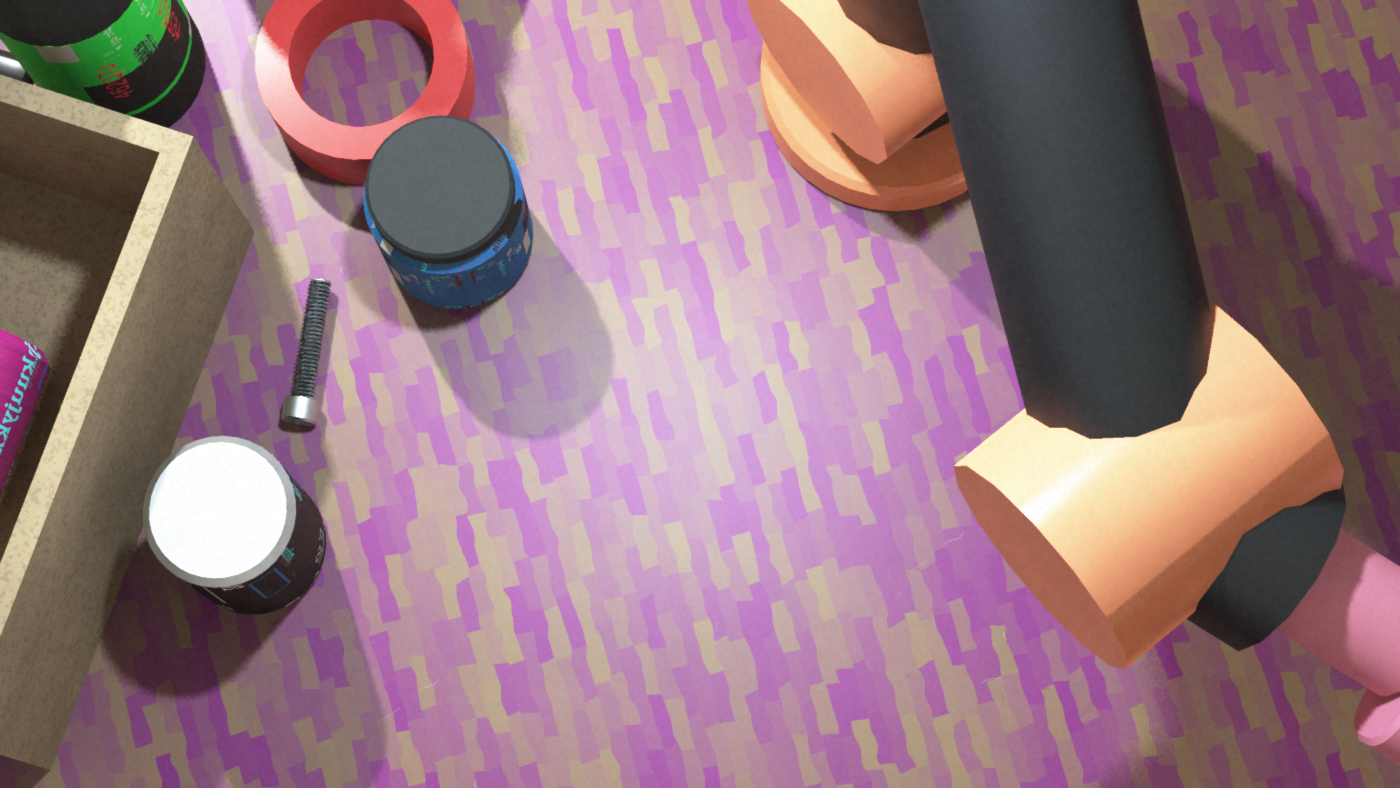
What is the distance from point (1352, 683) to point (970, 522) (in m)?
0.211

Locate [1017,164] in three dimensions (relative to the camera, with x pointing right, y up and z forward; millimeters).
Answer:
(123, 89, 1057)

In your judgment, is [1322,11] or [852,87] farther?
[1322,11]

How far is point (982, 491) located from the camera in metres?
1.123

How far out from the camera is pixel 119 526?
1.380 metres

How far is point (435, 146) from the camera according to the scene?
4.465 ft

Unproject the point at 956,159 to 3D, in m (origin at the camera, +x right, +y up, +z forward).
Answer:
(0.134, 0.122, 1.424)

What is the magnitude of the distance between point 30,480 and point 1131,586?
62.4 cm

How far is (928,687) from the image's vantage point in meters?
1.402

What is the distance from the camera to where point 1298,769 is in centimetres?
139.2

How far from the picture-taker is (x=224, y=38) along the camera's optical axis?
4.852 feet

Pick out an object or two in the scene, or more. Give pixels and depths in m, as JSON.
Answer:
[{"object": "jar", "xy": [448, 212], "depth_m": 1.354}, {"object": "can", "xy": [234, 525], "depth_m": 1.312}]

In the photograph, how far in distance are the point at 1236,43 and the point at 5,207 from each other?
665 millimetres

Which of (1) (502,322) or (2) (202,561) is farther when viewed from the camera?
(1) (502,322)

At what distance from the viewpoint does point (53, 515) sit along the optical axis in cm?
126.3

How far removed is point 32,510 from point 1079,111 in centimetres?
52.2

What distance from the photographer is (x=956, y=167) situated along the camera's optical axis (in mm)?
1423
